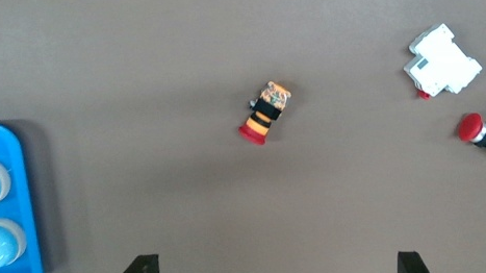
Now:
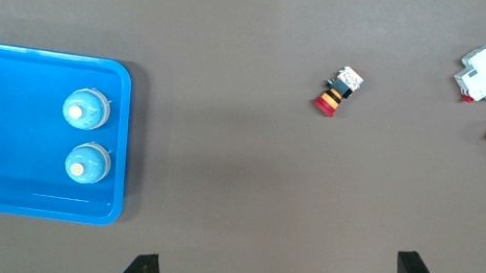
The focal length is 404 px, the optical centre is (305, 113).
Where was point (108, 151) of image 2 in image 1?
[20, 225]
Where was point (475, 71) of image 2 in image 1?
[424, 60]
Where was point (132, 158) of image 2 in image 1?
[49, 228]
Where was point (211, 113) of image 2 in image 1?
[126, 161]
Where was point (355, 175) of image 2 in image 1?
[308, 204]
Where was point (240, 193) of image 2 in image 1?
[180, 245]
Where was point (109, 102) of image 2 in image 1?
[8, 171]
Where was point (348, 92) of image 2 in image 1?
[275, 112]
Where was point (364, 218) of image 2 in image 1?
[328, 250]
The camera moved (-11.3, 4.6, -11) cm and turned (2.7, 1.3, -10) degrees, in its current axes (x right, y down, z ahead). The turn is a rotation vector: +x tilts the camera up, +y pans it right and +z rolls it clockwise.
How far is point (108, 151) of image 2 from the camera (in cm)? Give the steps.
In image 1: (20, 225)
Lens distortion: small
With the camera's turn undone = (20, 225) rotated by (-2.7, -1.3, 10) degrees = (-15, 194)
Parallax in x = -15 - 108 = -123 px
Pixels from centre = -15 - 305 = -320 px
Depth = (focal length × move right - pixels from centre × move ahead) / parallax = (404 × (-11.3) - (-320) × (-11)) / (-123) = (-4565.2 - 3520) / (-123) = -8085.2 / (-123) = 65.7 cm
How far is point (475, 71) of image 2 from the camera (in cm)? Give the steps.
In image 1: (424, 60)
Lens distortion: small
With the camera's turn undone = (424, 60) rotated by (-2.7, -1.3, 10) degrees = (419, 100)
Parallax in x = 419 - 475 = -56 px
Pixels from centre = 419 - 305 = 114 px
Depth = (focal length × move right - pixels from centre × move ahead) / parallax = (404 × (-11.3) - 114 × (-11)) / (-56) = (-4565.2 - (-1254)) / (-56) = -3311.2 / (-56) = 59.1 cm
